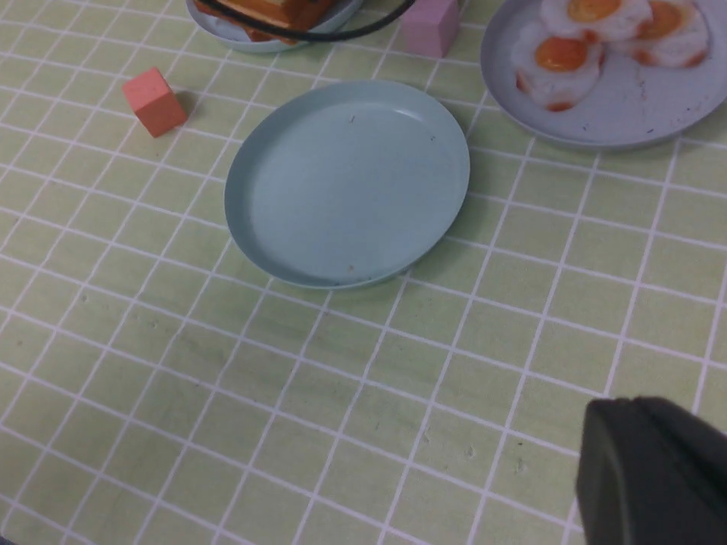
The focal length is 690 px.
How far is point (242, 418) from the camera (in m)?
0.463
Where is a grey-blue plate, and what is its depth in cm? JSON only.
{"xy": [623, 113], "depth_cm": 49.5}
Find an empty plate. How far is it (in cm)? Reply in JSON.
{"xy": [347, 181], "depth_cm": 52.9}
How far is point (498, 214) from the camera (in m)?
0.487
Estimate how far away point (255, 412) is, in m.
0.463
